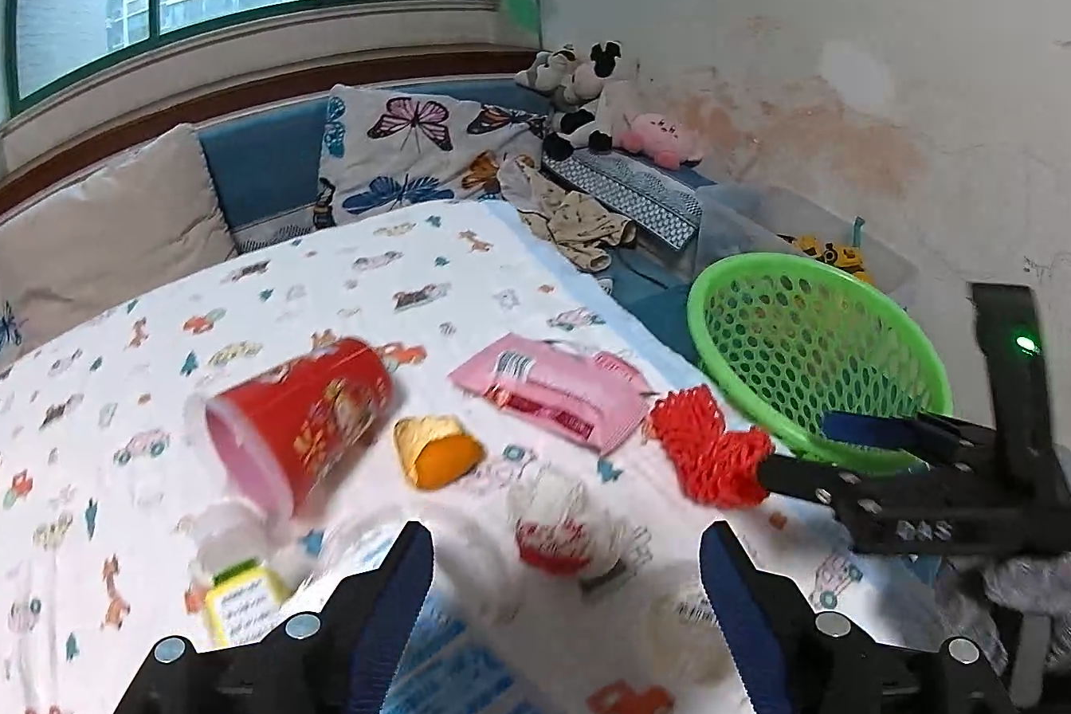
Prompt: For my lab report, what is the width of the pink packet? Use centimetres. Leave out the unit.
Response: 5.4

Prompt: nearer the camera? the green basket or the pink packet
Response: pink packet

